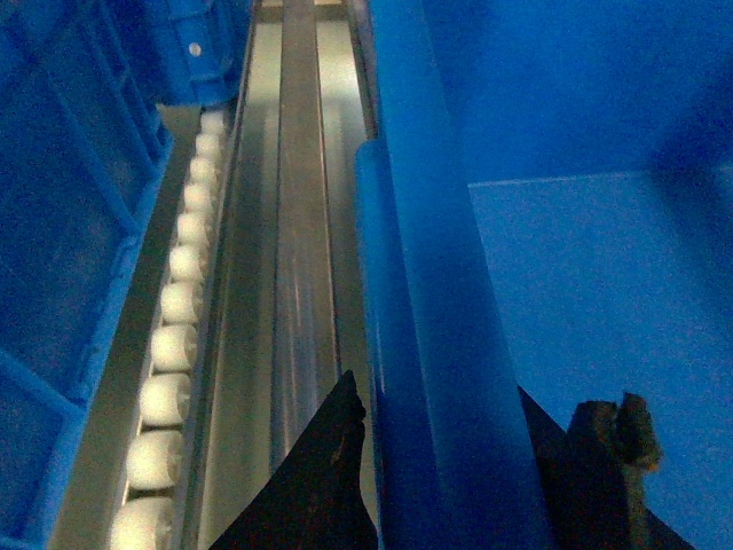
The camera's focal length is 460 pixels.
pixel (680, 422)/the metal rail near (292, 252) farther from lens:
the metal rail near (292, 252)
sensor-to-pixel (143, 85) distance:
38.8 centimetres
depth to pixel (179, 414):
26.8 centimetres
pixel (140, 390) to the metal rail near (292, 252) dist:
12.7 centimetres
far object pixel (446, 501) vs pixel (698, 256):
pixel (698, 256)
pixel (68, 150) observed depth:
26.1 centimetres
